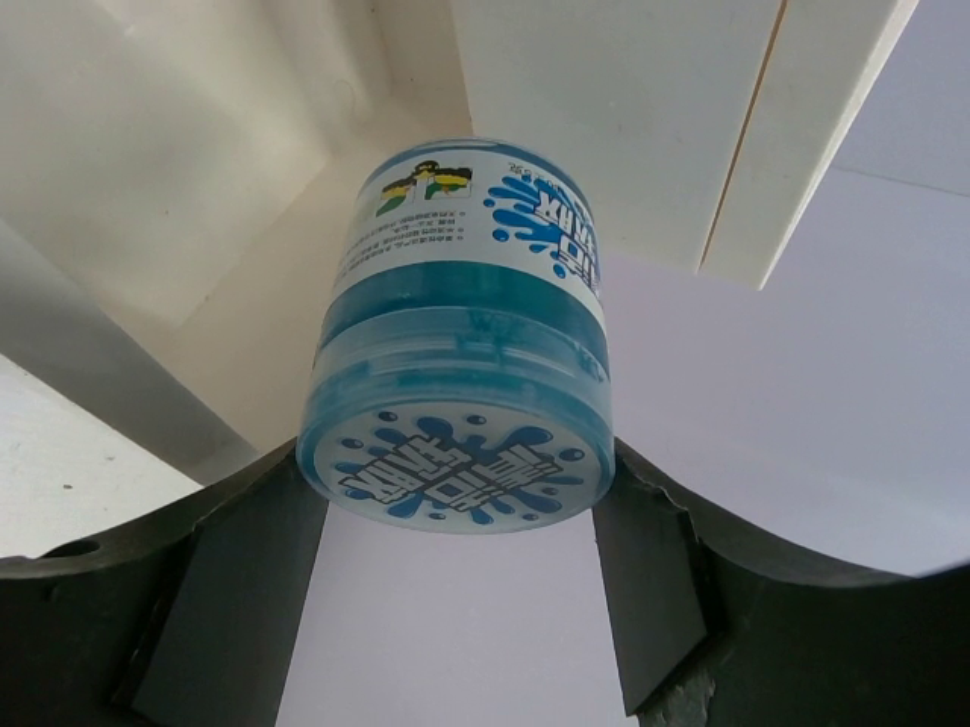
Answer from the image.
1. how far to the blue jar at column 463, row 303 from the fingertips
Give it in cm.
5.4 centimetres.
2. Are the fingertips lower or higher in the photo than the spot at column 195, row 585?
Higher.
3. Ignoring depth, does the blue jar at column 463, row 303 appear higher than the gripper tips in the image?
Yes.
